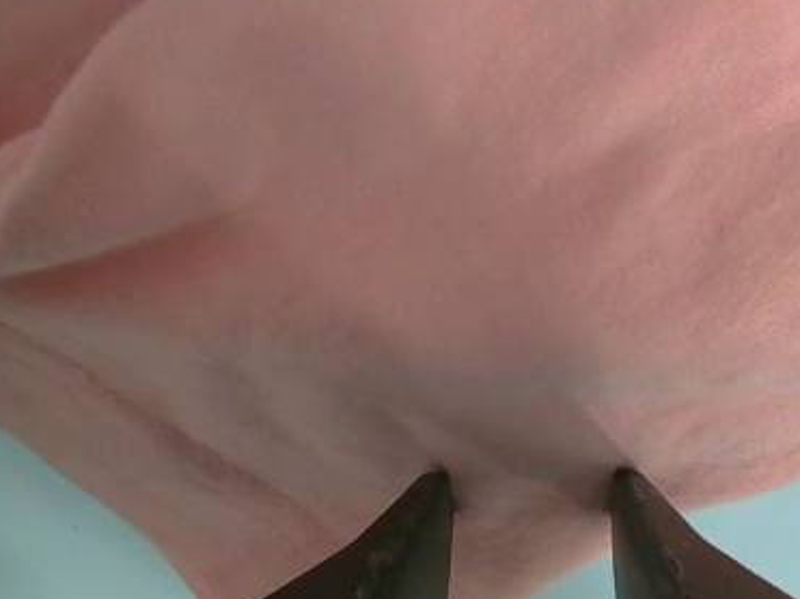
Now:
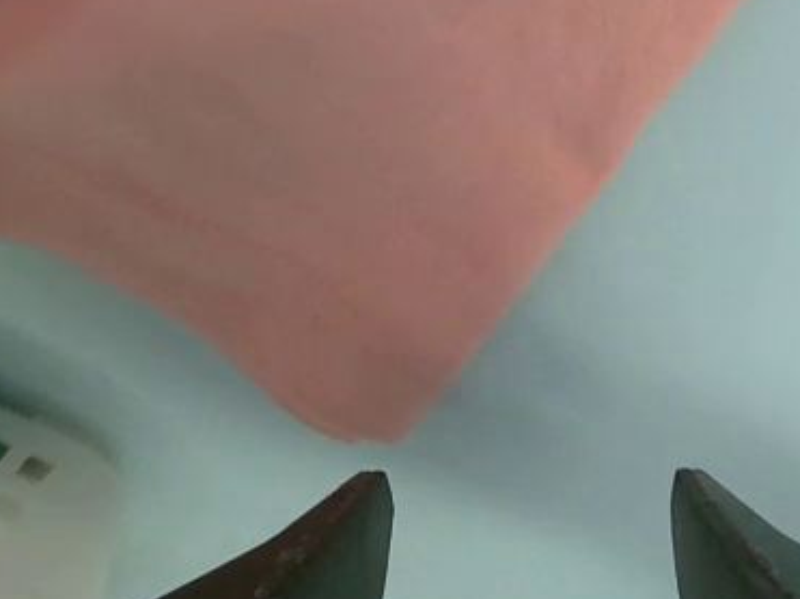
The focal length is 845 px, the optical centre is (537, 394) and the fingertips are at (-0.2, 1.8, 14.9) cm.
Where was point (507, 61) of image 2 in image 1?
[619, 432]
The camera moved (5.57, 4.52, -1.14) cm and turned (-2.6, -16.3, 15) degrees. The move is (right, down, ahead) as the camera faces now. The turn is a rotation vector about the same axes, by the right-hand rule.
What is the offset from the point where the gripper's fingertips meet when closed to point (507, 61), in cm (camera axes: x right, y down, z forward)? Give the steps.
In image 1: (619, 432)
Lens distortion: small
With the camera's turn undone = (619, 432) rotated by (2.6, 16.3, -15) degrees = (875, 338)
Disparity in x = 875 - 507 = 368 px
Pixels from centre = 875 - 537 = 338 px
Depth = (focal length * move right - pixels from centre * move ahead) / disparity = (845 * 5.57 - 338 * (-1.14)) / 368 = (4706.65 - (-385.32)) / 368 = 5091.97 / 368 = 13.8 cm
Right of the camera = (x - centre x) * depth / focal length = (507 - 537) * 13.8 / 845 = -0.5 cm
Down from the camera = (y - centre y) * depth / focal length = (61 - 394) * 13.8 / 845 = -5.4 cm
From the fingertips = (right, down, depth) - fingertips = (-0.5, -5.4, 13.8) - (-0.2, 1.8, 14.9) = (-0.3, -7.2, -1.1) cm
Between the fingers? no
